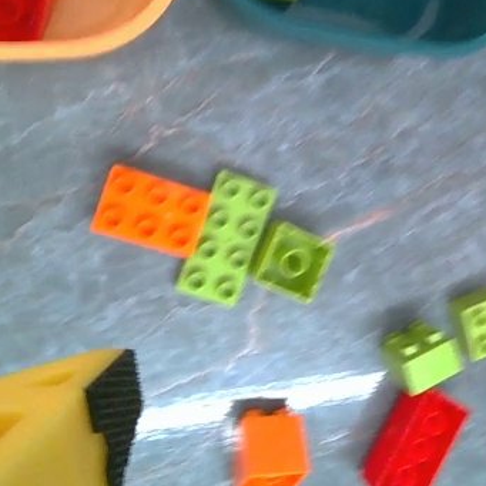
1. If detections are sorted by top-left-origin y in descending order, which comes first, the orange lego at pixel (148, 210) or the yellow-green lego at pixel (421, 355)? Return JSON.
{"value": "the yellow-green lego"}
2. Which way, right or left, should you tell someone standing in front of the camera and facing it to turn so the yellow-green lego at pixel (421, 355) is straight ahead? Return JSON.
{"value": "left"}
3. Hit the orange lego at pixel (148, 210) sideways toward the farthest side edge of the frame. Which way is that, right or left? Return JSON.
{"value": "right"}
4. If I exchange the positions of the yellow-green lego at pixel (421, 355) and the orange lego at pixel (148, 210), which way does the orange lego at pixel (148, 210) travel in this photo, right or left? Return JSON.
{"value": "right"}
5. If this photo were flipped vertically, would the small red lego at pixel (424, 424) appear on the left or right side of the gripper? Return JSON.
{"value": "right"}
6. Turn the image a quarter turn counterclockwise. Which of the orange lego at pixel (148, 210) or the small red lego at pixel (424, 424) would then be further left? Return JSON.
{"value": "the orange lego"}
